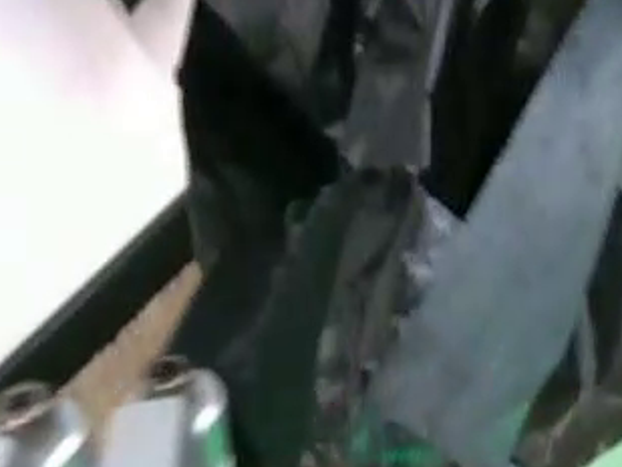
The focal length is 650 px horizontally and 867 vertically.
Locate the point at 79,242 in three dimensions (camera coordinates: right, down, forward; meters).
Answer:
(-0.178, 0.006, 0.565)

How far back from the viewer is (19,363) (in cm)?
57.0

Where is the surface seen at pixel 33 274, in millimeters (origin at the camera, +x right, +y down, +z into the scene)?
(-207, 24, 553)

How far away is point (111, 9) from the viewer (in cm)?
50.8

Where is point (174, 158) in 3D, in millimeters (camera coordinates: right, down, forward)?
(-110, -48, 584)

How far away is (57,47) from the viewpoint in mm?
496

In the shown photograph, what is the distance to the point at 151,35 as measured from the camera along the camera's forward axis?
53.1 cm

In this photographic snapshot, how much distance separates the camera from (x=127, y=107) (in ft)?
1.784

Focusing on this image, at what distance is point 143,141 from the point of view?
1.847 feet

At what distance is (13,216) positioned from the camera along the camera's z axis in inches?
20.74

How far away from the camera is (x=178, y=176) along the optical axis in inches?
23.38

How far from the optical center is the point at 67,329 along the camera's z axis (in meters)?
0.583
